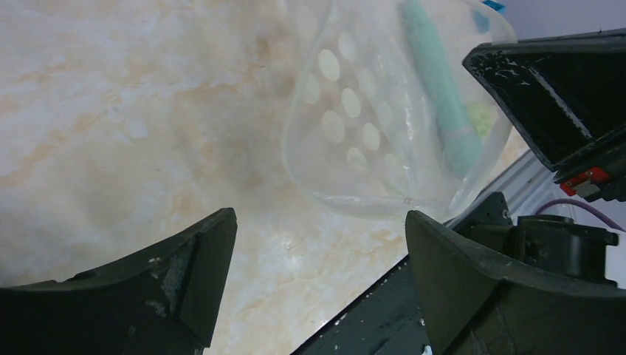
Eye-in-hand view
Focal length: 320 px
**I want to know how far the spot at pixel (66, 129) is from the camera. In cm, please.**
22.4 centimeters

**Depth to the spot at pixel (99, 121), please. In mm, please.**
234 millimeters

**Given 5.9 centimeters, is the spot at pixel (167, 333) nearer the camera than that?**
no

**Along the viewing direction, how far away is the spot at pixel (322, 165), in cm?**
33.2 centimeters

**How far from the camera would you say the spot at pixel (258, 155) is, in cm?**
29.6 centimeters

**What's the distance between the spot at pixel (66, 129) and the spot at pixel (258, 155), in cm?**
14.4 centimeters

